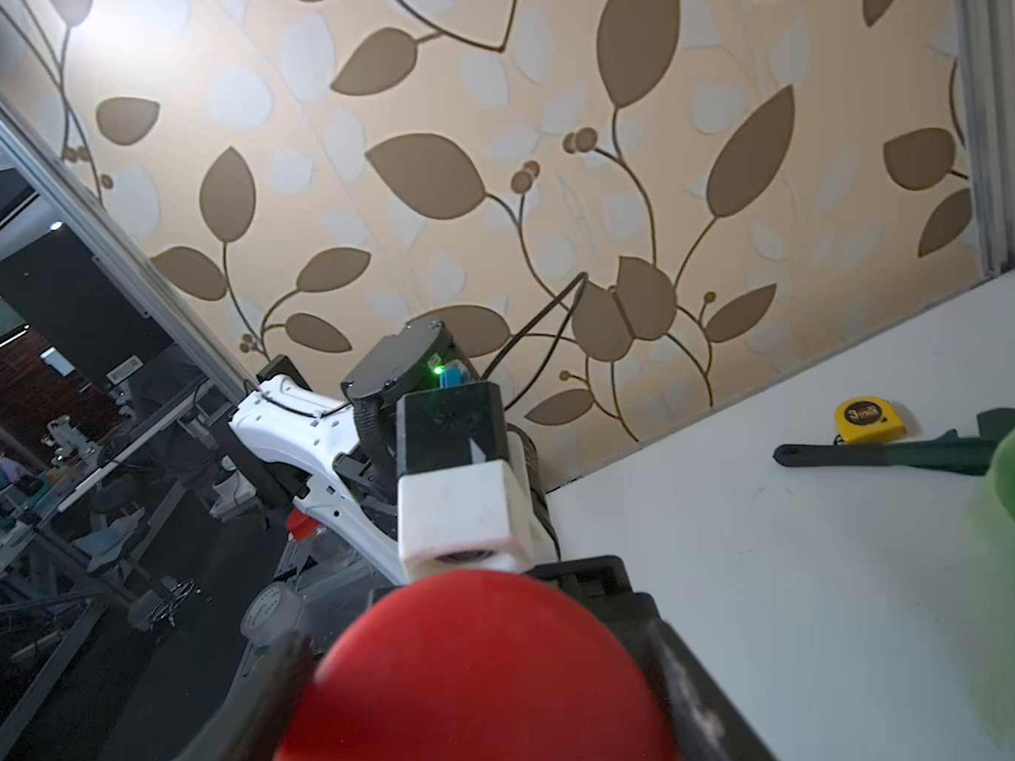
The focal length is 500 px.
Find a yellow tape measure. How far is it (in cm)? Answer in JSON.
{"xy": [866, 419], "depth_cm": 57.8}
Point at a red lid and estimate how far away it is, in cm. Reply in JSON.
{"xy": [479, 710], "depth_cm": 7.7}
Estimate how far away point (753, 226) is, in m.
0.678
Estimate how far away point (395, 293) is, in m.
0.735
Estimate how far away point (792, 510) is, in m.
0.570
